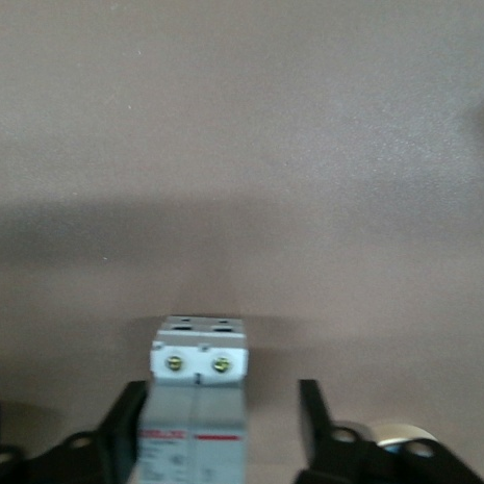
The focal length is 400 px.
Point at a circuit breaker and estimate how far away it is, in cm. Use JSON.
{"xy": [195, 415], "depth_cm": 13.5}
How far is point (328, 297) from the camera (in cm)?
19.2
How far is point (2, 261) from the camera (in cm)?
18.9
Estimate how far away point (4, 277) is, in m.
0.190
